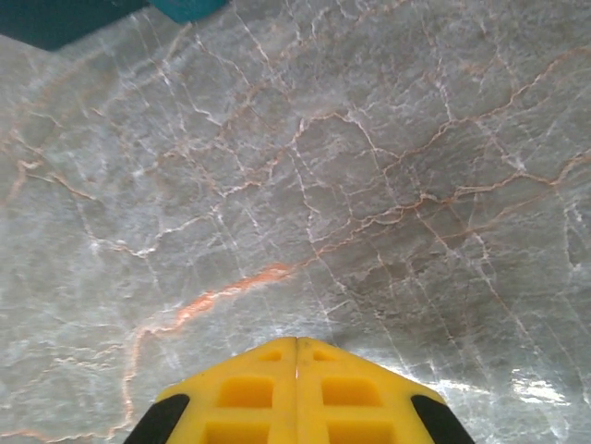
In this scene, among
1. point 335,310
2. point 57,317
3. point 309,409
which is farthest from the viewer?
point 57,317

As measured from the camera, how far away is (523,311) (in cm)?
10.1

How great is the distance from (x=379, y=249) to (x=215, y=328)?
0.07 metres

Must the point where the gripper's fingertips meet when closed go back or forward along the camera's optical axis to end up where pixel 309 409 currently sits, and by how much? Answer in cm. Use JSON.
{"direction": "back", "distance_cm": 3.3}

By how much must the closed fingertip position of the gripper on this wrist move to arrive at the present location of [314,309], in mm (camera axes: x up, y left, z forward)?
(5, -5, 29)

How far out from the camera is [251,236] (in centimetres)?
12.8

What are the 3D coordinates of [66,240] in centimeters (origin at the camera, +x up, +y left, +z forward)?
(-0.9, 10.3, 15.9)

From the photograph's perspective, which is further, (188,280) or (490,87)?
(188,280)

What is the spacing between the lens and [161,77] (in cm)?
13.4

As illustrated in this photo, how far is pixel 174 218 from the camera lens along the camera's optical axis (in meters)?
0.14

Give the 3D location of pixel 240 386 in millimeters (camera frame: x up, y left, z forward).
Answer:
(-33, 12, 72)

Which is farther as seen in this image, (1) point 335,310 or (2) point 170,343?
(2) point 170,343

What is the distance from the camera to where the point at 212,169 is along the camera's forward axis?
130 mm

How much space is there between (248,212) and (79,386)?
12.1 centimetres

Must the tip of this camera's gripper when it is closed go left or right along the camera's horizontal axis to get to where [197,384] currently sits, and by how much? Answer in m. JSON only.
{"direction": "left", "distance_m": 0.020}

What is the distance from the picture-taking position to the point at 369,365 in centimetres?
7.5

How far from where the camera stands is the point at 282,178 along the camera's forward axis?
0.399ft

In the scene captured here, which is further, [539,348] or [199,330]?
[199,330]

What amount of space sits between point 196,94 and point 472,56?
3.56 inches

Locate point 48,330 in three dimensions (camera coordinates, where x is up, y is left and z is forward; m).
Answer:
(-0.052, 0.118, 0.168)

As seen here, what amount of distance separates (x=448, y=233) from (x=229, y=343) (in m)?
0.09

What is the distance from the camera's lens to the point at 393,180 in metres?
0.11

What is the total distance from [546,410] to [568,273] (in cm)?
4.0

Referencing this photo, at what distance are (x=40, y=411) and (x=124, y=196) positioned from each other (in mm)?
122

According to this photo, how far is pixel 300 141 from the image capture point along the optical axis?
11.8 centimetres

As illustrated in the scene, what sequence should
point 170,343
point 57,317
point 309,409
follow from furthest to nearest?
point 57,317
point 170,343
point 309,409

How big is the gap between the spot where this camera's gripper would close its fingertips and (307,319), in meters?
0.03
